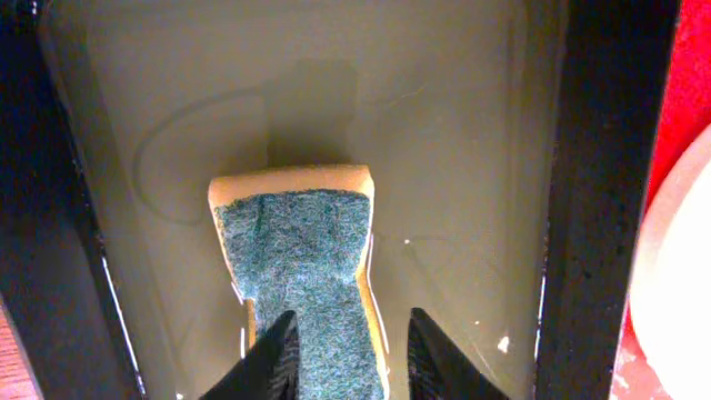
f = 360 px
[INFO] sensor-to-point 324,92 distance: 12.6 centimetres
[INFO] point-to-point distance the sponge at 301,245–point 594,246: 10.2 centimetres
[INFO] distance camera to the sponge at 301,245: 11.4 centimetres
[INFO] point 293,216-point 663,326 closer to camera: Point 293,216
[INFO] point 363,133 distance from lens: 13.2 centimetres
